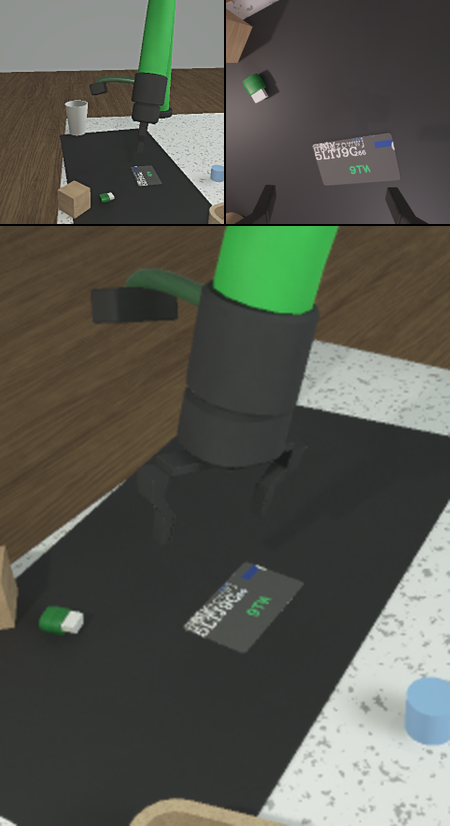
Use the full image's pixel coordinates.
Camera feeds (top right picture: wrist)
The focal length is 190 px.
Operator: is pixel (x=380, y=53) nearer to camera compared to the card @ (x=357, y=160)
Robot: Yes.
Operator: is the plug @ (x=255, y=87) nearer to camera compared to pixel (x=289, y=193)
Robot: Yes.
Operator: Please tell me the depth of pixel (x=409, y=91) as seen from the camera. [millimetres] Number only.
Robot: 182
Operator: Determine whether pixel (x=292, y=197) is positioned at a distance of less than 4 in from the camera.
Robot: No.
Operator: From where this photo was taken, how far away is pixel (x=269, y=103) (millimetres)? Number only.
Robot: 208
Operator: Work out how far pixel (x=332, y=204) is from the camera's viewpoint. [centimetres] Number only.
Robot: 22.9
